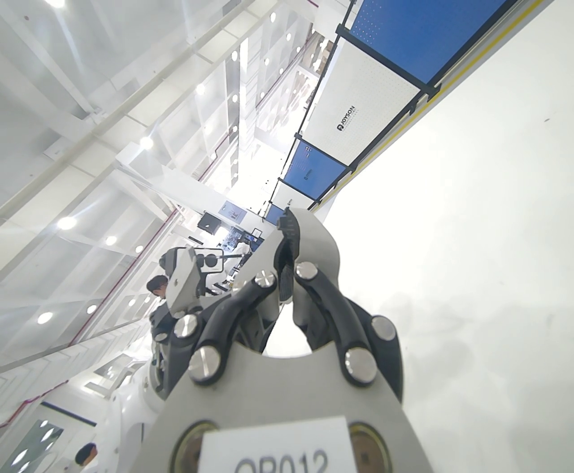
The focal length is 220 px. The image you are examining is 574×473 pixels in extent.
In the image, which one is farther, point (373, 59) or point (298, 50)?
point (298, 50)

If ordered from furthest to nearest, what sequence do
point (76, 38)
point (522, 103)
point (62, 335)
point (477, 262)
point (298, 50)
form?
point (298, 50), point (62, 335), point (76, 38), point (522, 103), point (477, 262)

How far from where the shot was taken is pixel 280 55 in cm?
577.0

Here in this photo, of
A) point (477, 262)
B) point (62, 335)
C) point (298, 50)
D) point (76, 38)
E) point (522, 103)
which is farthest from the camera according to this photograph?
point (298, 50)

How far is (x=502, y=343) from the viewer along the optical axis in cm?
13.1

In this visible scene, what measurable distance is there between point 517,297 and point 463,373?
6.4 cm

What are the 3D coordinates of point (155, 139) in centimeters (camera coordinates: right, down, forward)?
(-271.1, -172.0, 401.7)

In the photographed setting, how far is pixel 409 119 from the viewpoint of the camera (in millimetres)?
2122

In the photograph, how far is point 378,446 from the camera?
4.7 centimetres

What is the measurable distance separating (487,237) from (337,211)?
472mm

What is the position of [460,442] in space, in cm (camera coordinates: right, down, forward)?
(10.5, 13.6, 12.3)

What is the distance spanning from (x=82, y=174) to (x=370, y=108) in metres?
4.186

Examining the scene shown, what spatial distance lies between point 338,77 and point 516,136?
8.315ft

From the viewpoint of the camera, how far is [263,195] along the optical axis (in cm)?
569.9

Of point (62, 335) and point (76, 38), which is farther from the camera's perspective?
point (62, 335)

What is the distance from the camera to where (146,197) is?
4472 millimetres

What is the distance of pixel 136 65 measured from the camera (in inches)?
140.73

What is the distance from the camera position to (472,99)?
29.1 centimetres

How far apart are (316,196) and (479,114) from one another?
3.828 meters

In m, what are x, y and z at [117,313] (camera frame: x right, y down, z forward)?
(-4.370, 2.251, 5.010)

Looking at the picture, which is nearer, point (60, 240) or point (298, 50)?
point (60, 240)

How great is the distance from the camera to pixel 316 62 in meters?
5.840

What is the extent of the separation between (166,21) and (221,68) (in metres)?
1.176
